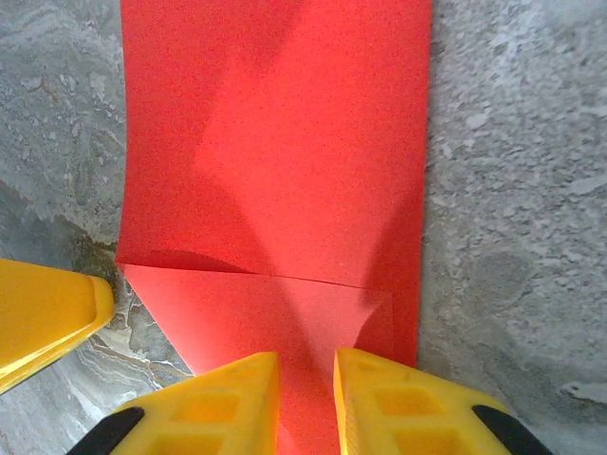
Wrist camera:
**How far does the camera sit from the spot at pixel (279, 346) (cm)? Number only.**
10.3

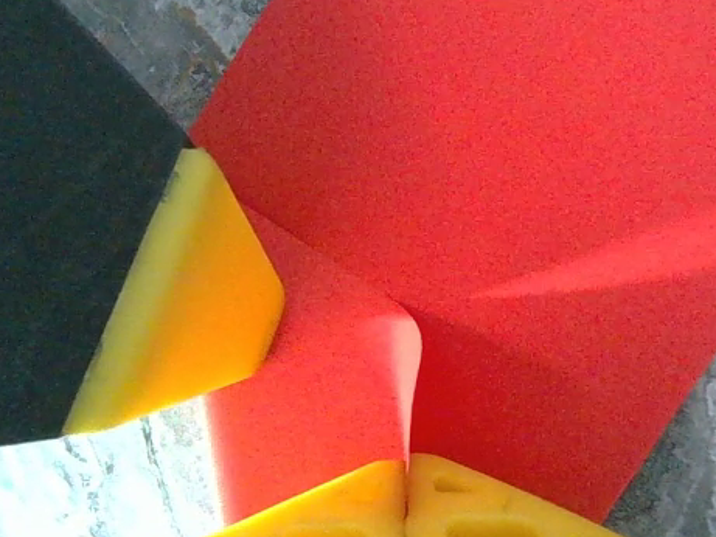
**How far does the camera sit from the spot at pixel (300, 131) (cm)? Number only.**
11.2

